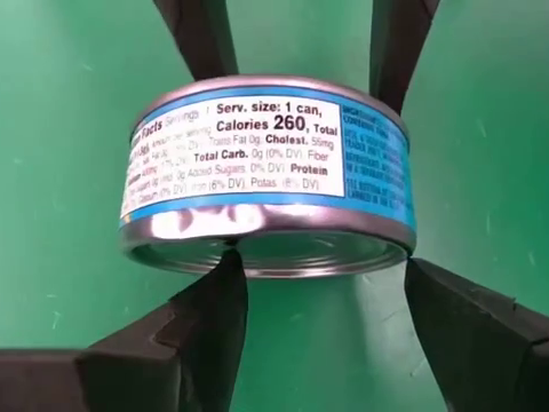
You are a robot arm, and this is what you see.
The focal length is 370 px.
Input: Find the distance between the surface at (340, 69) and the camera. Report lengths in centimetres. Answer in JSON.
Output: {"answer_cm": 18.4}
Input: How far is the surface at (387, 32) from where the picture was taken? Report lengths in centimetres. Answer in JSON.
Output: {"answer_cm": 9.8}
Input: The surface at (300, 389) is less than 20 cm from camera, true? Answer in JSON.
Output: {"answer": true}
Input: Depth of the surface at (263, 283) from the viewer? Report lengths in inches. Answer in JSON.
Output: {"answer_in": 5.8}
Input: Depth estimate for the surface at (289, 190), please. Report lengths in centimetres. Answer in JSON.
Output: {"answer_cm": 7.4}
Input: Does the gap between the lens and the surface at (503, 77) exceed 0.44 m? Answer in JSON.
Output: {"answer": false}
